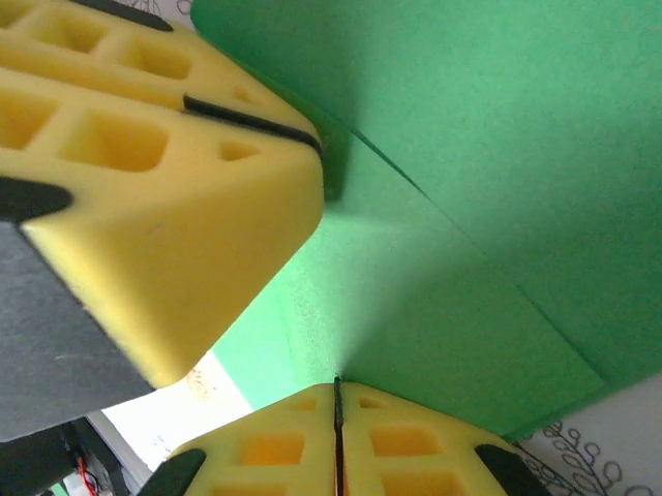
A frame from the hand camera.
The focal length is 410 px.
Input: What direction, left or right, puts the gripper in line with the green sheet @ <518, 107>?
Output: Right.
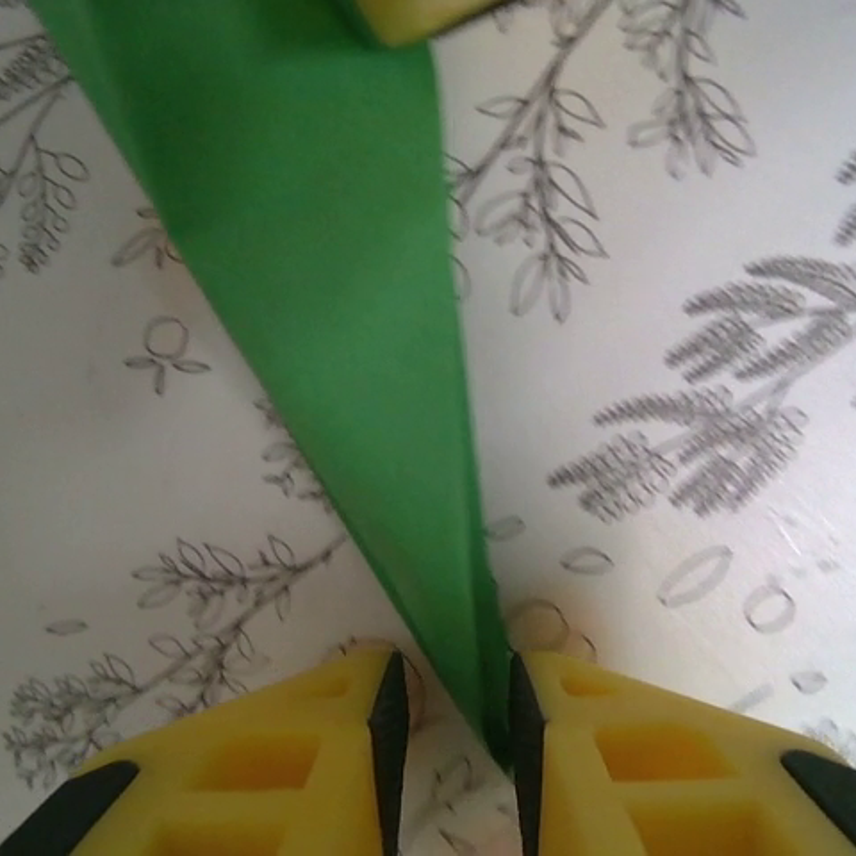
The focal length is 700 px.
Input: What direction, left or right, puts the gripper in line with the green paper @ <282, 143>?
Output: Left.
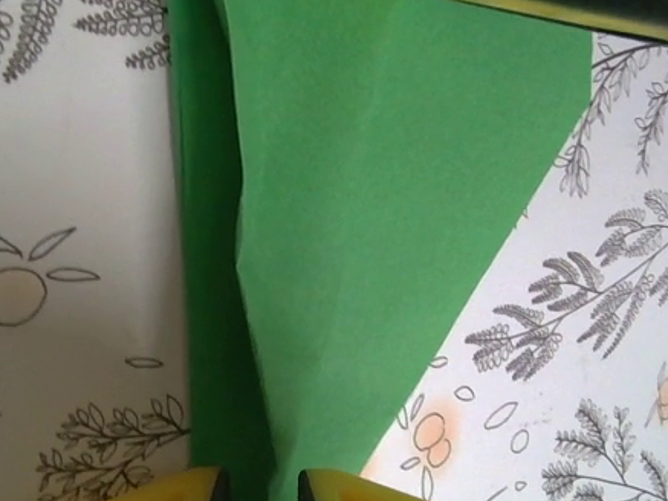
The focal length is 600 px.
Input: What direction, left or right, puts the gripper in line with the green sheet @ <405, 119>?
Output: Right.
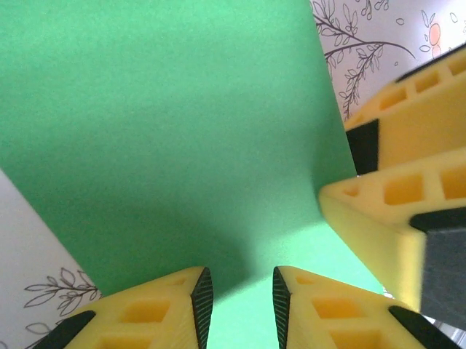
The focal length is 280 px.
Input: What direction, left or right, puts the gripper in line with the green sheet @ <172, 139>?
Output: Left.
